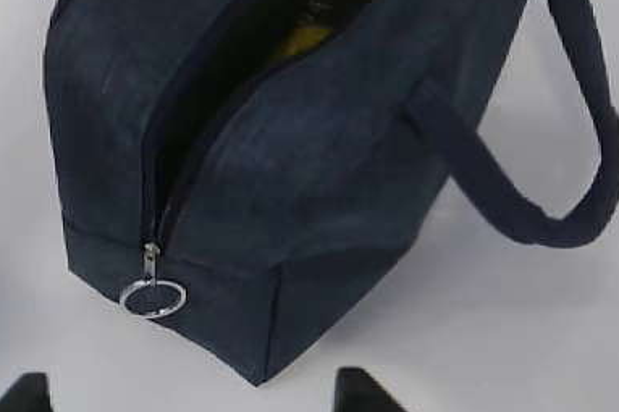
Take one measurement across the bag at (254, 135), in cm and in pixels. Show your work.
Physical size ≈ 23.2 cm
Endpoints: (53, 154), (610, 102)
Apparent size = sqrt((610 - 53)^2 + (154 - 102)^2) = 559 px
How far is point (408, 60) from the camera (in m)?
0.28
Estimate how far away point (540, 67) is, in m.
0.49
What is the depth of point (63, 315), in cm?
42.9
